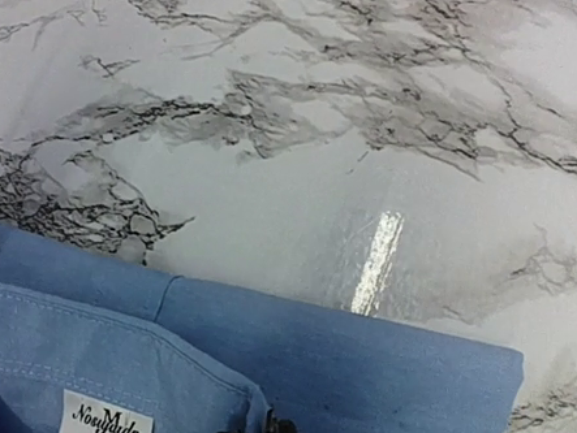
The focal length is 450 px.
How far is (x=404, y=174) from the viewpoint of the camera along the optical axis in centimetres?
17.6

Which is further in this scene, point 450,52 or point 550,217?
point 450,52

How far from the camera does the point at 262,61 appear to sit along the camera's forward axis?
19.7 centimetres

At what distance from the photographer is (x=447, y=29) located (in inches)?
7.57

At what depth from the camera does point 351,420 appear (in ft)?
0.431

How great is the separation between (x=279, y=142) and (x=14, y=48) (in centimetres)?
17.9

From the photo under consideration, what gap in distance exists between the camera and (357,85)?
18.9 centimetres

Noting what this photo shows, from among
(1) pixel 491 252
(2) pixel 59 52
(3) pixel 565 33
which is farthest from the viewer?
(2) pixel 59 52

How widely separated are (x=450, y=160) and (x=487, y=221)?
0.095ft

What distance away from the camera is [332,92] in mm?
189

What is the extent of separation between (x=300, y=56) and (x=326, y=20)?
25 millimetres

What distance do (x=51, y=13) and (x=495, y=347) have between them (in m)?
0.286

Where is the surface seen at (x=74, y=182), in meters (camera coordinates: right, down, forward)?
(-0.099, -0.016, 0.192)

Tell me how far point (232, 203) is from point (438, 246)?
83 mm

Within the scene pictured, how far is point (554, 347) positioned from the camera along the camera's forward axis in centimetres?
15.2

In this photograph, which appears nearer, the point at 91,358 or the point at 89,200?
the point at 91,358

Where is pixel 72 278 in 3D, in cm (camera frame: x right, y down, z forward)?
(-7.8, 2.3, 14.9)

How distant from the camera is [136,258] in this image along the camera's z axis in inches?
7.05

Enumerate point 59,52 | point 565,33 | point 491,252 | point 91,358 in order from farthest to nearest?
point 59,52 > point 565,33 > point 491,252 > point 91,358

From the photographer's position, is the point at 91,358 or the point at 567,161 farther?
the point at 567,161

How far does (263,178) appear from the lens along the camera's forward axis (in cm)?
18.2

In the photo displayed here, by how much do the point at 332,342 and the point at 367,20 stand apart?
0.147 meters

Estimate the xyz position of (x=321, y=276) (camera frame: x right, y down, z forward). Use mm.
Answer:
(12, 23, 169)
